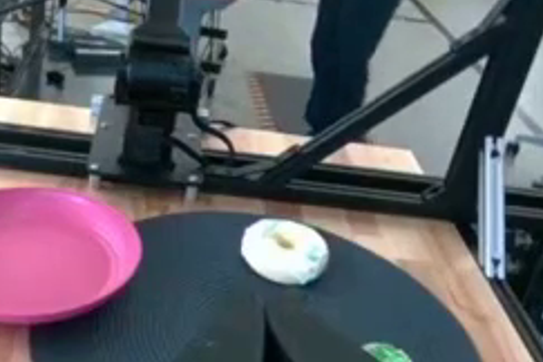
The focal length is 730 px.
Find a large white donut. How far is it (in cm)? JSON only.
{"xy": [282, 249], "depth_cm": 69.9}
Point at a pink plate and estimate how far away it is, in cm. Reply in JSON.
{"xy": [25, 251], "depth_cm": 66.8}
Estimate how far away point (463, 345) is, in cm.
64.2
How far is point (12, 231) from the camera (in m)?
0.69
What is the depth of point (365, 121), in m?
0.78
